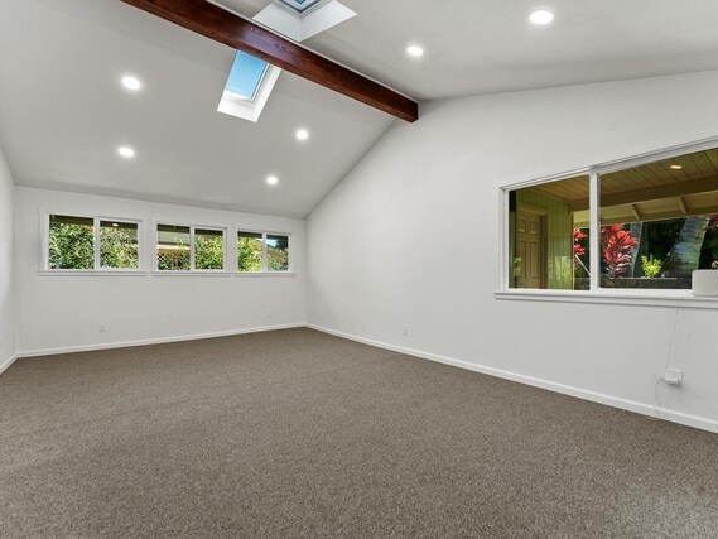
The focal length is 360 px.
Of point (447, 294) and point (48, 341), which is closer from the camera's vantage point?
point (447, 294)

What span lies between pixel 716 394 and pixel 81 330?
715 cm

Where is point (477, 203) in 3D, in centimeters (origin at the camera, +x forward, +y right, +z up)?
(404, 135, 74)

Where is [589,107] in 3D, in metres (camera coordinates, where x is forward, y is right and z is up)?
(3.12, 2.05, 1.43)

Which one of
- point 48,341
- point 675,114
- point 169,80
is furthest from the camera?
point 48,341

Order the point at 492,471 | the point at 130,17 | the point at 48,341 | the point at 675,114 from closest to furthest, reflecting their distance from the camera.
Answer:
the point at 492,471
the point at 675,114
the point at 130,17
the point at 48,341

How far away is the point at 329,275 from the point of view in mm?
6764

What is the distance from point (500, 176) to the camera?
382 cm

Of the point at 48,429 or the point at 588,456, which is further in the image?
the point at 48,429

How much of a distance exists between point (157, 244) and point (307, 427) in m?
4.77

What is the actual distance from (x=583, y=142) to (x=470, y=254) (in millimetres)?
1535

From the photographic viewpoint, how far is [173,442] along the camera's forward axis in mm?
2463

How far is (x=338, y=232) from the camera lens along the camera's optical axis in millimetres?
6495

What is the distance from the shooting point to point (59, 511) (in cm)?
177

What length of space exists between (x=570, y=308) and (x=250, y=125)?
4344 millimetres

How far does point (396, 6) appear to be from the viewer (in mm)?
2572

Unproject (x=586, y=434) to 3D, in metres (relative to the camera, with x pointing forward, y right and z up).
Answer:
(2.44, 1.58, -1.15)

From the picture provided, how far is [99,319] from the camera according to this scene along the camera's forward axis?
217 inches

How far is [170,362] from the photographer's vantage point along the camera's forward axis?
183 inches

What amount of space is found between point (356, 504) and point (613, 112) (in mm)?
3503

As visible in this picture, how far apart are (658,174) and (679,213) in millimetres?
366

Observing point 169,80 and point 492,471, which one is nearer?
point 492,471

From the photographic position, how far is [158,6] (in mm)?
2923
